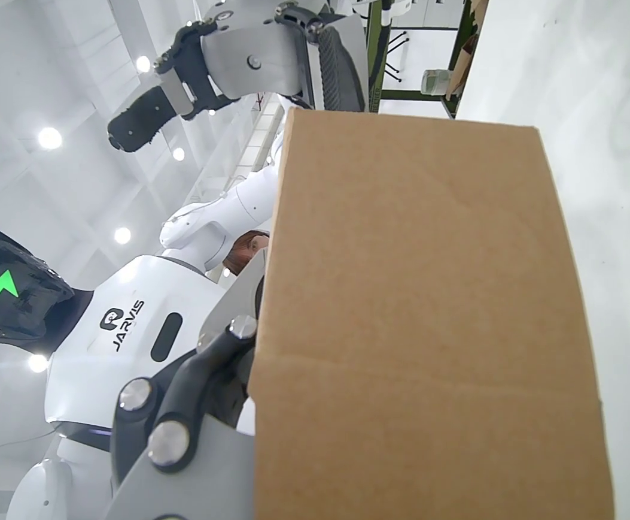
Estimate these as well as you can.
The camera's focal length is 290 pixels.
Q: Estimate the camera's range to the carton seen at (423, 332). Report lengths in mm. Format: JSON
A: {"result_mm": 60}
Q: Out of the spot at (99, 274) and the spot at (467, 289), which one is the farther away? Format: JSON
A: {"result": "spot at (99, 274)"}
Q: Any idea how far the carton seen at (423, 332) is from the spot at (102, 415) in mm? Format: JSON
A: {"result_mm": 436}
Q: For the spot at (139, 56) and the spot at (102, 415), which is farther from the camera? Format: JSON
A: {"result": "spot at (139, 56)"}
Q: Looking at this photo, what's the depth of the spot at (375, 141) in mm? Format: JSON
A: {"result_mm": 81}
